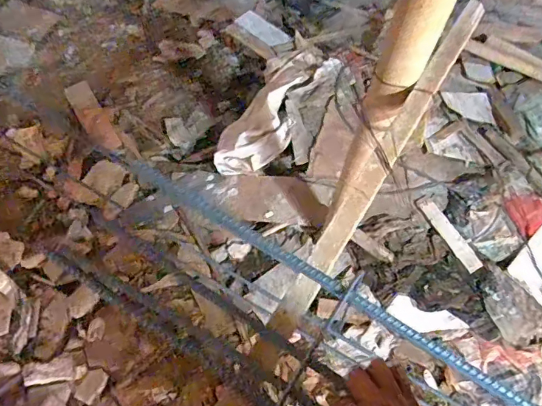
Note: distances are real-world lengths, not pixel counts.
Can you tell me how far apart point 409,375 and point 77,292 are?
42.70 inches

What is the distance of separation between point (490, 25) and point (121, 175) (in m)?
1.553

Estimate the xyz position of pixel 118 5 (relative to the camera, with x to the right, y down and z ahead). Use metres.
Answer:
(-0.713, -0.920, 2.068)

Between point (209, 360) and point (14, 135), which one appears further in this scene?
point (14, 135)

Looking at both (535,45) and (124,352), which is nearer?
(124,352)

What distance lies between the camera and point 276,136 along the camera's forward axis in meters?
1.483

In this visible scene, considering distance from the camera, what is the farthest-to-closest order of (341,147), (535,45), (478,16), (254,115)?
(535,45) > (254,115) > (341,147) > (478,16)

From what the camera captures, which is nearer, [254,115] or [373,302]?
[373,302]

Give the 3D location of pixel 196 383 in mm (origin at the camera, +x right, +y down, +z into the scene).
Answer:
(-225, 546, 1338)

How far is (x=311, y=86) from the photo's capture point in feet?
4.937

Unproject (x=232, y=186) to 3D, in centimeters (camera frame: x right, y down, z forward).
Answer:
(-13.5, -5.6, 155.2)

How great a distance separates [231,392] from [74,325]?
54.8cm

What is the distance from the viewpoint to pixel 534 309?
1.294m

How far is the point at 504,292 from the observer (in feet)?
4.256

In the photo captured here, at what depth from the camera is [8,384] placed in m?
1.305

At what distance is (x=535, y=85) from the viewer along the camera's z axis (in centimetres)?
177.0

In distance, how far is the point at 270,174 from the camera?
152.0 centimetres

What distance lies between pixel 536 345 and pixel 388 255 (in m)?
0.487

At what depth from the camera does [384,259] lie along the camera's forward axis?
137.1 centimetres

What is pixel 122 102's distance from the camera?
1825 mm

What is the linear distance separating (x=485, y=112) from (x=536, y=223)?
426mm

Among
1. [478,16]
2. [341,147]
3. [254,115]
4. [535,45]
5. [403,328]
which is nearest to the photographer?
[478,16]

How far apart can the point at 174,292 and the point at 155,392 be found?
1.001 feet
